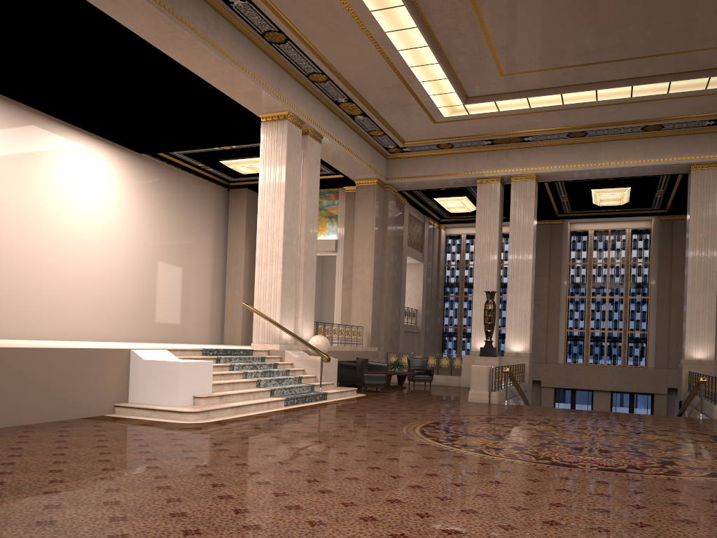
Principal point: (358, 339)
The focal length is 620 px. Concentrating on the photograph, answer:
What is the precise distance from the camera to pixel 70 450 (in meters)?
6.17

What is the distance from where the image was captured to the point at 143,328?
17.9m

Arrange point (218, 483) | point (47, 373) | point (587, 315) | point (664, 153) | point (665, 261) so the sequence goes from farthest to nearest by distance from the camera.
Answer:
1. point (587, 315)
2. point (665, 261)
3. point (664, 153)
4. point (47, 373)
5. point (218, 483)

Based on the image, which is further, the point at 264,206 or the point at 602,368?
the point at 602,368

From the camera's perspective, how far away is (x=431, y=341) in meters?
25.7

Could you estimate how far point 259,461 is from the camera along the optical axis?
5.94m

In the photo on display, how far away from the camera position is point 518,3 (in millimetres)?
11154

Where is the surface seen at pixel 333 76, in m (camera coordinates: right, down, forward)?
(-0.57, -5.99, 14.04)

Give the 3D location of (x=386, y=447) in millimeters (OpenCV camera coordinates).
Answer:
(317, 1231, 7071)

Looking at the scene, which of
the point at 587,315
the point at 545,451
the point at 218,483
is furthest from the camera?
the point at 587,315

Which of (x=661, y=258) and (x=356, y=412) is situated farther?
(x=661, y=258)

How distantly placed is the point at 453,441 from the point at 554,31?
8930 mm

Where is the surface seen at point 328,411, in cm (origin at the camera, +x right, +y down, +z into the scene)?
(-52, 122, 1053)

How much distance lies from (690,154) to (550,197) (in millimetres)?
5288

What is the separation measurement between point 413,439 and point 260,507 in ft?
12.1

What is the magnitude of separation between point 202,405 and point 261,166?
697 centimetres

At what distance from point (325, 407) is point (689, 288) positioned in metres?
11.2

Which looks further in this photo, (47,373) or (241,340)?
(241,340)

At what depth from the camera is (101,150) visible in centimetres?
1625

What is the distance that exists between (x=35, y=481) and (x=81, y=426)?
10.2 ft

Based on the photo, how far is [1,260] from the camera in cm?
1371

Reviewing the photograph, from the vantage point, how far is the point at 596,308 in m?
24.3

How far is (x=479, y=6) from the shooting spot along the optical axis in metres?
11.3
